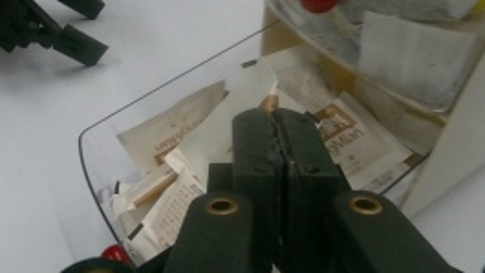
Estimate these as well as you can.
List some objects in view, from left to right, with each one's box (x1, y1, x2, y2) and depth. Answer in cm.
1. red ball: [101, 244, 132, 264], 18.0 cm
2. white plastic wrapper: [359, 11, 476, 108], 14.7 cm

